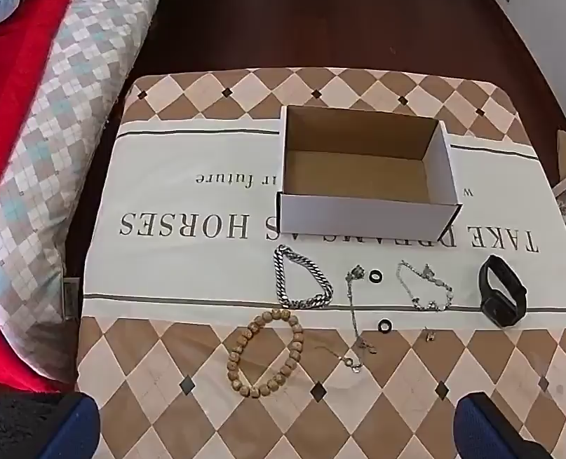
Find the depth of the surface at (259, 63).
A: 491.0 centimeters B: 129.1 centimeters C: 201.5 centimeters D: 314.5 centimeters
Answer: B: 129.1 centimeters
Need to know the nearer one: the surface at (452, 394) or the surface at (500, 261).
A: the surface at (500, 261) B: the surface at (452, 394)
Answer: B: the surface at (452, 394)
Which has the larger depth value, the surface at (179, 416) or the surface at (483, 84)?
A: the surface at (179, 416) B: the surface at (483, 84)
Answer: B: the surface at (483, 84)
